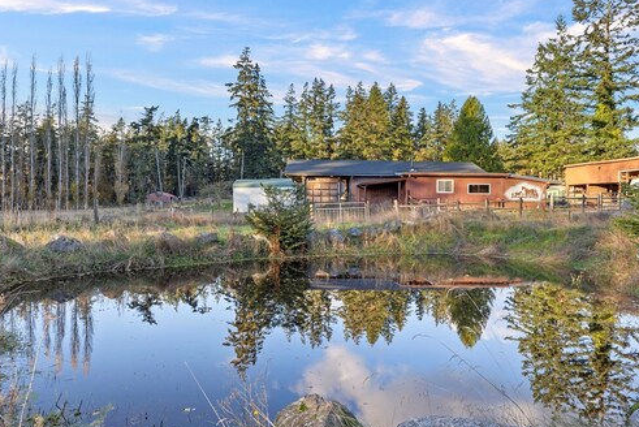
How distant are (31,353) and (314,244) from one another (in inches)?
458

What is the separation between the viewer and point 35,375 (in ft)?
21.1

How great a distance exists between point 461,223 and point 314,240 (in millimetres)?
6616

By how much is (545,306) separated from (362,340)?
4446 mm

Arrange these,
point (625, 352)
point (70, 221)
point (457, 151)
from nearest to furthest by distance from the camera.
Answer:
point (625, 352) < point (70, 221) < point (457, 151)

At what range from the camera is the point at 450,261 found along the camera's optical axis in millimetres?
16963

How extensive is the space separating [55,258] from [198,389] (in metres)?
9.19

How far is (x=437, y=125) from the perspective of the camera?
51070 millimetres

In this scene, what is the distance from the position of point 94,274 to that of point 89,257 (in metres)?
0.54

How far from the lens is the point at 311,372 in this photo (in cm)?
651

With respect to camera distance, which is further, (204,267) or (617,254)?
(204,267)

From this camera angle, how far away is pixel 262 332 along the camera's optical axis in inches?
334

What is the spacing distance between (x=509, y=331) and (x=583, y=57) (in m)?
29.6

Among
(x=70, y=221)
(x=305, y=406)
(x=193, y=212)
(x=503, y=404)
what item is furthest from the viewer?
(x=193, y=212)

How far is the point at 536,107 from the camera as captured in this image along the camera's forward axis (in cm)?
3563

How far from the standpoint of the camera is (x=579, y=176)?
1160 inches

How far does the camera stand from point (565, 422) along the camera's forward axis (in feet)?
12.4

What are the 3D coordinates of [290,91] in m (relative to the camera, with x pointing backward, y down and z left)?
(-53.05, -14.38, 3.33)

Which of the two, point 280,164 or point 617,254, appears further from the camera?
point 280,164

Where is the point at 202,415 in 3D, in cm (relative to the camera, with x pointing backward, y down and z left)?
(-522, 227, 131)

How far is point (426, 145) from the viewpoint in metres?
52.9

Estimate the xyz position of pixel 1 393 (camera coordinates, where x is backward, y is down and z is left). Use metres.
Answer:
(-5.37, 2.04, 3.59)

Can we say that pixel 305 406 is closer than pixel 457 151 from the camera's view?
Yes
